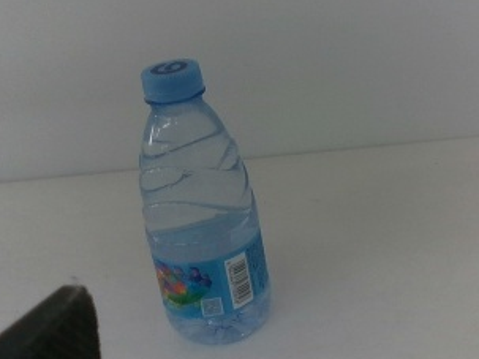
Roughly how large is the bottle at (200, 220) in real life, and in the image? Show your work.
Real size ~ 16.6 cm
Opposite edges: (173, 60), (222, 342)
Size in the image = sqrt((222 - 173)**2 + (342 - 60)**2) = 286 px
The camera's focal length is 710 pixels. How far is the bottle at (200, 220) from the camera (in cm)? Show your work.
Distance = focal length * real size / size in the image = 710 * 16.6 / 286 = 41.2 cm
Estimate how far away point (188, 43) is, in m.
0.626
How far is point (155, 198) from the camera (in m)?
0.386
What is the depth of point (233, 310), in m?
0.410
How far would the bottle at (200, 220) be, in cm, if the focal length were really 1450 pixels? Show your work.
Distance = focal length * real size / size in the image = 1450 * 16.6 / 286 = 84.2 cm
